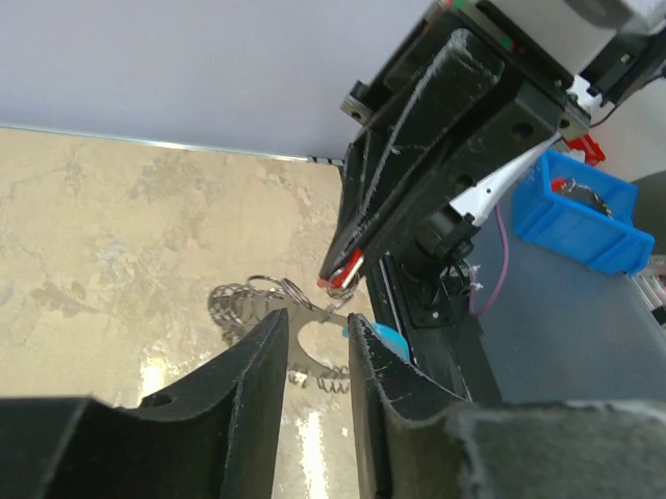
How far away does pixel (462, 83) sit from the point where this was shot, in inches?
5.9 inches, roughly.
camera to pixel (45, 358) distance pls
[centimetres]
Roughly 41.8 centimetres.
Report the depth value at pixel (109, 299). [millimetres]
Pixel (109, 299) sits about 475 millimetres away.
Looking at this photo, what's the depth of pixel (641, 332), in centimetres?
The camera is 70.1 centimetres from pixel (641, 332).
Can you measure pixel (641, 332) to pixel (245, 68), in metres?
The distance is about 0.804 metres.
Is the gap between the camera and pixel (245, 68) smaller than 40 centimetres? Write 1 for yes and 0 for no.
0
